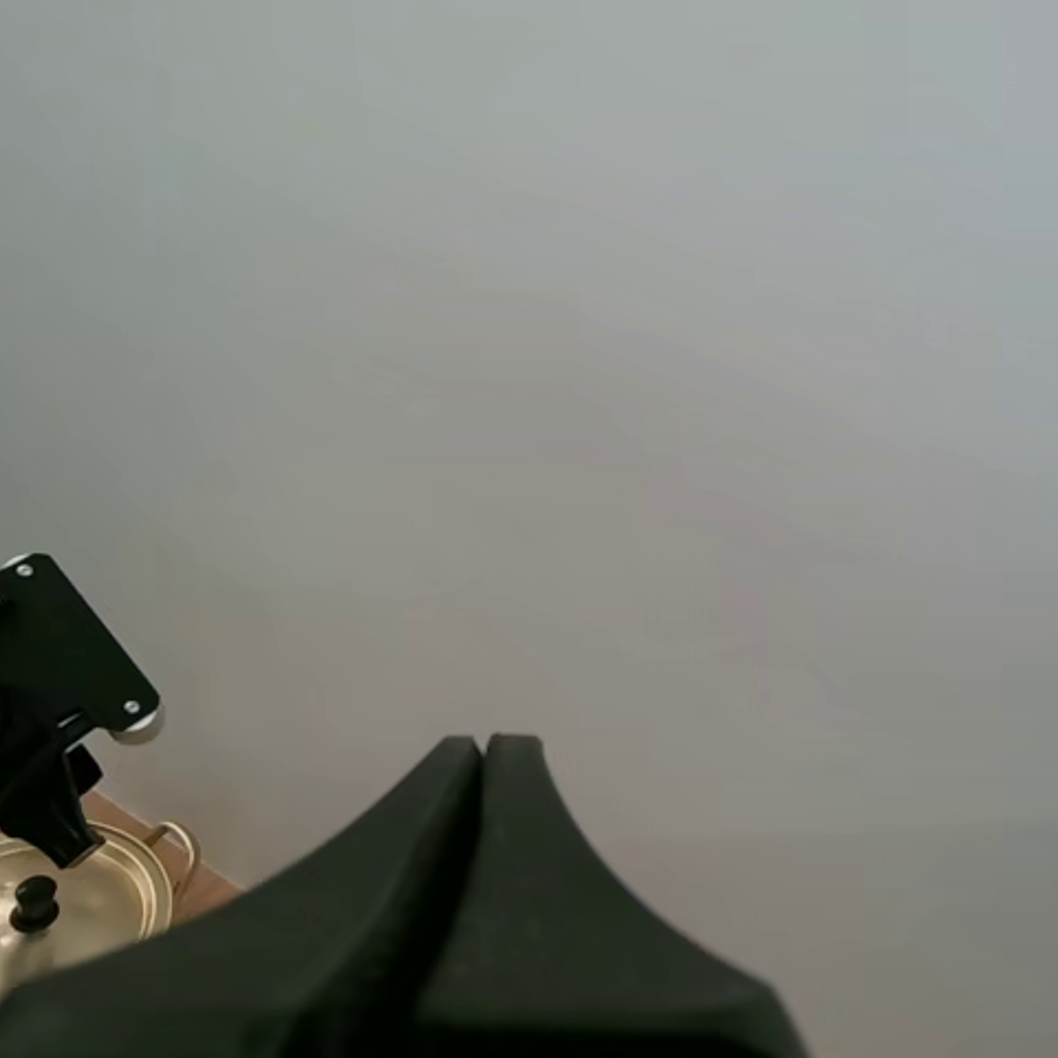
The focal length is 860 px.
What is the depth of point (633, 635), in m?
0.49
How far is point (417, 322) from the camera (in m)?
0.49
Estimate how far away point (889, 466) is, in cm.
41.4
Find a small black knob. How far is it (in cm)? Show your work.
Position in the image: (38, 909)
Edges: (35, 876), (35, 931)
Span in the image = 931 − 876 = 55 px
Real span ≈ 3.5 cm
Distance = focal length × real span ÷ span in the image = 860 × 3.5 ÷ 55 = 54.7 cm
